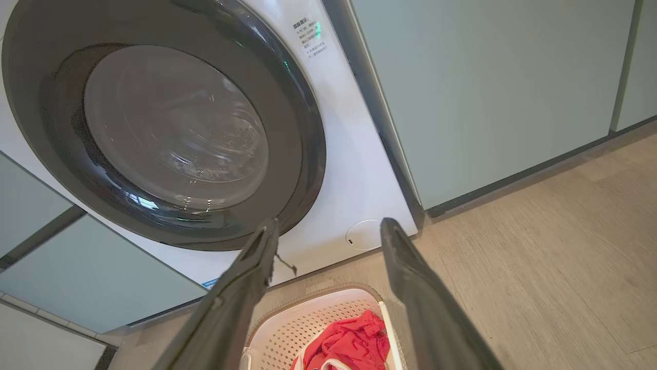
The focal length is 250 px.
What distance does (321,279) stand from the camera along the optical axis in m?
0.699

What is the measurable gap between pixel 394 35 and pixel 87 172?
1.894ft

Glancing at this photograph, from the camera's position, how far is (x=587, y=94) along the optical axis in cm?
46.6

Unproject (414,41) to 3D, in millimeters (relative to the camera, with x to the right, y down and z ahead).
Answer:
(138, -222, 391)

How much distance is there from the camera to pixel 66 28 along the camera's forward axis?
0.310 meters

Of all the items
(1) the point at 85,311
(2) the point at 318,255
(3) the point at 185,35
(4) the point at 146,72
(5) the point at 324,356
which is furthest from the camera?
(1) the point at 85,311

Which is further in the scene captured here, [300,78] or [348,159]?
[348,159]

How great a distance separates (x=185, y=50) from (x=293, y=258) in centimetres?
49.8

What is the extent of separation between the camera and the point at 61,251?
23.24 inches

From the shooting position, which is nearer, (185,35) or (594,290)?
(185,35)

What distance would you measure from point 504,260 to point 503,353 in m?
0.181

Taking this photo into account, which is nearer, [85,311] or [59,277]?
[59,277]

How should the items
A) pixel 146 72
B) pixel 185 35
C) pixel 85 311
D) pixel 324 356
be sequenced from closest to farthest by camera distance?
pixel 185 35 → pixel 146 72 → pixel 324 356 → pixel 85 311

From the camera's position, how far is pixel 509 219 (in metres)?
0.578

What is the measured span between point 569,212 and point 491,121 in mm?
280

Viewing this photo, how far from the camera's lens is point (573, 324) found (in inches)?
15.63

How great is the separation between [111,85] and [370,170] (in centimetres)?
45.9

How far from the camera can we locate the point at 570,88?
1.499ft

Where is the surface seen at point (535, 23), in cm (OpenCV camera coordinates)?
(33.8, -25.9, 38.9)

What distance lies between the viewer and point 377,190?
536 millimetres

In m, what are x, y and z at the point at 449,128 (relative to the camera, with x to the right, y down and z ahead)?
(0.235, -0.105, 0.482)

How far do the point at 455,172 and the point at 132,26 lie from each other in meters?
0.607

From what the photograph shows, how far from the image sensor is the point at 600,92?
466 mm
